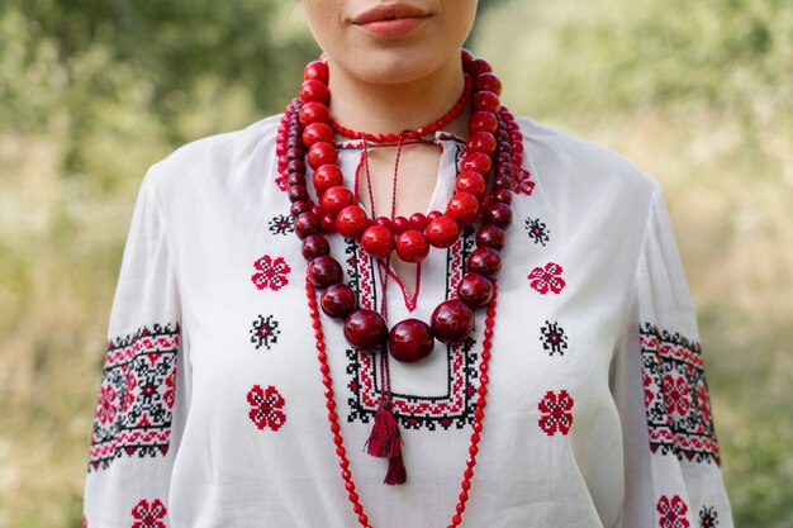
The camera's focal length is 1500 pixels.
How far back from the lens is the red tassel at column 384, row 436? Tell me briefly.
Around 112 cm.
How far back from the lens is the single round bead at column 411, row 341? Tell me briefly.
Around 114 cm.
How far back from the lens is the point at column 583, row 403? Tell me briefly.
Around 116 cm.
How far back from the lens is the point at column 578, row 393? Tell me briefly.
Around 115 cm.
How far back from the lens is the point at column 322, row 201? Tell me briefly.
Around 122 cm.
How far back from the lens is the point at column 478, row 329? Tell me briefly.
Around 117 cm.
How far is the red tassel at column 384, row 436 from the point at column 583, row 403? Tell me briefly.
The distance is about 16 cm.
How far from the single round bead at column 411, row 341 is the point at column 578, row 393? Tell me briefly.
Estimated: 14 cm.
